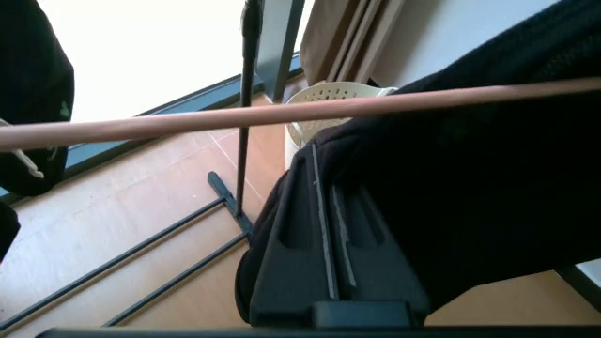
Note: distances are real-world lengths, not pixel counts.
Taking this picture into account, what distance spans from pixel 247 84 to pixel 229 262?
72.5 cm

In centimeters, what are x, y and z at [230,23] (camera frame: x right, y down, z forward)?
(-28.2, -61.4, 128.3)

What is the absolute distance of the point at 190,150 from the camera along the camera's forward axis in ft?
4.247

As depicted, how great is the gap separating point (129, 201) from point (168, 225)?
0.593 ft

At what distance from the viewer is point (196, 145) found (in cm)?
131.4

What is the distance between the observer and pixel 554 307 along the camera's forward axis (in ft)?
3.957

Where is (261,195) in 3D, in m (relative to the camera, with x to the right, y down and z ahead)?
(-0.146, 0.109, 1.242)

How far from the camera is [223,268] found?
106.5 centimetres

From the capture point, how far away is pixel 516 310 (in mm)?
1171

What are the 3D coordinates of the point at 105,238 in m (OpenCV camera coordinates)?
(-0.665, 0.240, 1.053)

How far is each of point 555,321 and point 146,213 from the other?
5.281 feet

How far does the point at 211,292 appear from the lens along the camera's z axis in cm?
101.8

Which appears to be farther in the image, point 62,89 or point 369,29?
point 369,29

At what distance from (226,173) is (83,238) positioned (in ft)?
1.785

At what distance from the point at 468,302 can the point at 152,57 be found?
154.9 centimetres

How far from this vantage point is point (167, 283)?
100.1 cm

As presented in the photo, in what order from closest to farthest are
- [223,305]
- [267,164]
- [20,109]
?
[20,109] < [223,305] < [267,164]

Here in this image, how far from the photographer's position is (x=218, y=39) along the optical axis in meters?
1.319

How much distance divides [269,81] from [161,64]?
474 mm

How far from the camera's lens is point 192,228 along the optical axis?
3.696 ft

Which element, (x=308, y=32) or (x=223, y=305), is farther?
(x=308, y=32)

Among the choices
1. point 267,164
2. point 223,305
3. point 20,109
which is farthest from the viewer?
point 267,164
